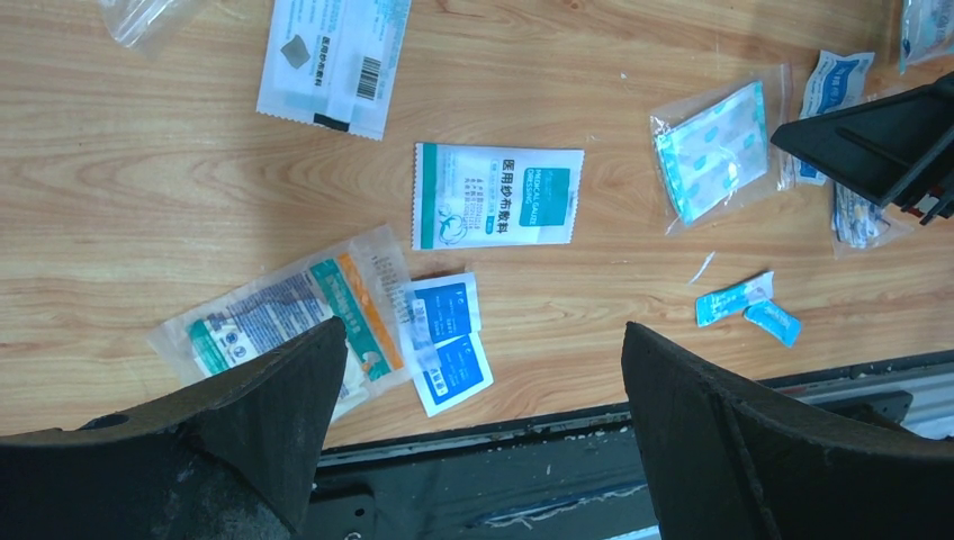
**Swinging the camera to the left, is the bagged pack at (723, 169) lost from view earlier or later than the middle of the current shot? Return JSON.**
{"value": "earlier"}

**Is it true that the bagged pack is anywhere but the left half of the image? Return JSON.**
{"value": "yes"}

